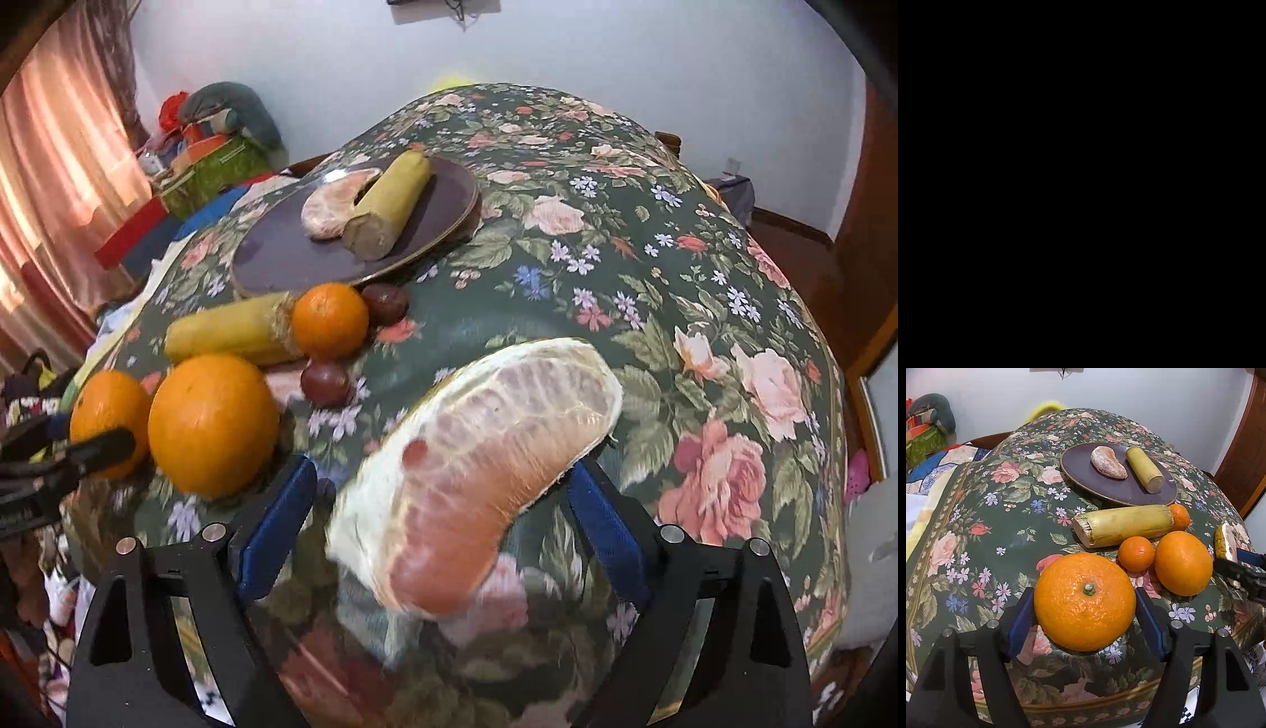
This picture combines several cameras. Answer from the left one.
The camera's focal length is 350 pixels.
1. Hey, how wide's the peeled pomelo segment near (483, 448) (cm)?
4.8 cm.
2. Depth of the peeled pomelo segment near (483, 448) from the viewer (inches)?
4.0 in.
